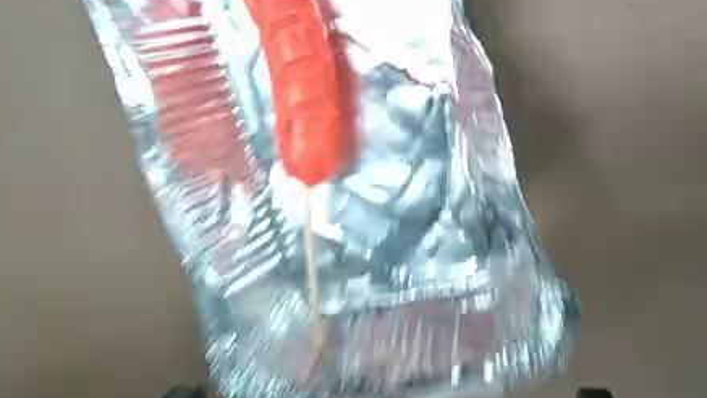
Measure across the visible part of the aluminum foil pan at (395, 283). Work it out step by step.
True size: about 14.3 cm
Edges: (139, 162), (494, 81)
Apparent size = sqrt((494 - 139)^2 + (162 - 81)^2) = 364 px
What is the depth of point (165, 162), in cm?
25.5
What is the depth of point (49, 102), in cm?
30.2
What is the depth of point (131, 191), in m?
0.308
